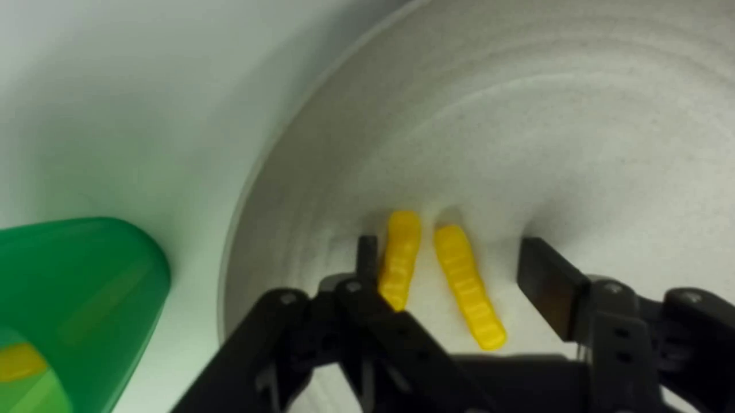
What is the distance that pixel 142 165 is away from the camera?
0.17 metres

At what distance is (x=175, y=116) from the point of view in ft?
0.53

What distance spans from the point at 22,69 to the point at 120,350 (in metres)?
0.11

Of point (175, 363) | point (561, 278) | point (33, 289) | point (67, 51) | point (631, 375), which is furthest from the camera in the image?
point (175, 363)

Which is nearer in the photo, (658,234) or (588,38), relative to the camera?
(588,38)

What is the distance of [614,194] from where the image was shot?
16.2 cm

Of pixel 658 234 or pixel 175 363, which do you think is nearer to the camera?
pixel 658 234

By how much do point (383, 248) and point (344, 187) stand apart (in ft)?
0.10

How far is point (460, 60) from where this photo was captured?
0.475 ft

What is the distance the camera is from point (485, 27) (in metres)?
0.14

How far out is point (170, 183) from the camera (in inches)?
6.67

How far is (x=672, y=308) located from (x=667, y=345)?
0.01 metres

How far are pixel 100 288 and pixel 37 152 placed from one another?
0.251 feet

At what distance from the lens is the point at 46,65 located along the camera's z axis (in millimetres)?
156

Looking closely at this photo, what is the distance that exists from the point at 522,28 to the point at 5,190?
0.21 metres

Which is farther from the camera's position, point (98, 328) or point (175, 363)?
point (175, 363)

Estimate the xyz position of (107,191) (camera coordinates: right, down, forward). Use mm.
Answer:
(-106, -6, 171)

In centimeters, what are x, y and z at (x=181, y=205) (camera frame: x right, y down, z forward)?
(-7.7, -0.1, 17.2)

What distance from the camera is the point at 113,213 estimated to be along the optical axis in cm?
17.3

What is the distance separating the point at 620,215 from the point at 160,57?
18.5 centimetres

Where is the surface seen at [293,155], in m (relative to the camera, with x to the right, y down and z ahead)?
(-0.026, -0.018, 0.142)

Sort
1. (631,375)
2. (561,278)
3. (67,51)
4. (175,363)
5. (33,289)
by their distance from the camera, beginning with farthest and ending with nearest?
1. (175,363)
2. (67,51)
3. (561,278)
4. (33,289)
5. (631,375)

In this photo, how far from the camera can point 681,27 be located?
0.459 feet
